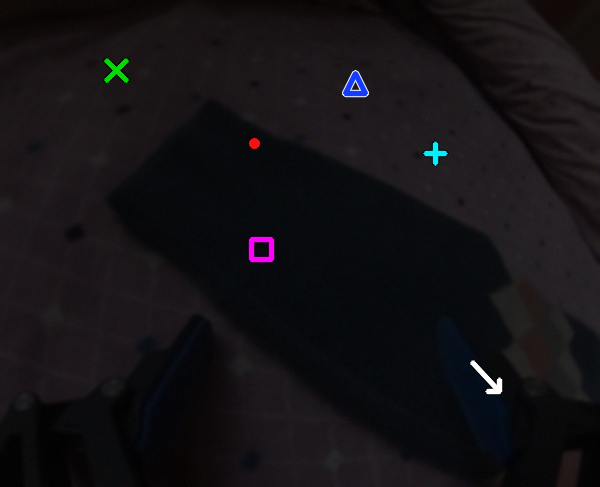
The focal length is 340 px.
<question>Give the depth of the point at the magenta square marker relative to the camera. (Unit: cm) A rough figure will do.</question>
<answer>approximately 14 centimetres</answer>
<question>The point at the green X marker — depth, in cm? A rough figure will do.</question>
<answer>approximately 16 centimetres</answer>
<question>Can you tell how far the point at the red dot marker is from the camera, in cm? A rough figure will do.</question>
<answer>approximately 17 centimetres</answer>
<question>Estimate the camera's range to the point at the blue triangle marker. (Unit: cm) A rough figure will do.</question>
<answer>approximately 27 centimetres</answer>
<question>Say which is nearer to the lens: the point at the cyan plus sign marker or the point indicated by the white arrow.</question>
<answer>the point indicated by the white arrow</answer>
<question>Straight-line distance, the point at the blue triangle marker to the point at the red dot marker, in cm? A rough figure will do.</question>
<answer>approximately 15 centimetres</answer>
